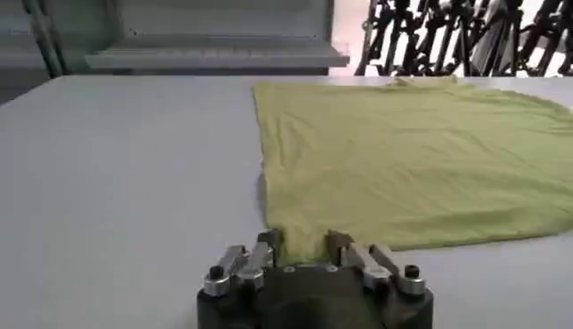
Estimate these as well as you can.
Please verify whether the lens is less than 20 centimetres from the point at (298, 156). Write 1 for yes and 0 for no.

0

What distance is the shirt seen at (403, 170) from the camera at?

About 32.1 centimetres from the camera.

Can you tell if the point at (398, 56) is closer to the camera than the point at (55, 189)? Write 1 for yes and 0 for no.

0

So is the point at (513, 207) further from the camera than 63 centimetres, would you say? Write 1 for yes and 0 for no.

0

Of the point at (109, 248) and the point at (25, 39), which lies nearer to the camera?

The point at (109, 248), it seems.

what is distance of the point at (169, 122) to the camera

Close to 40.1 centimetres.

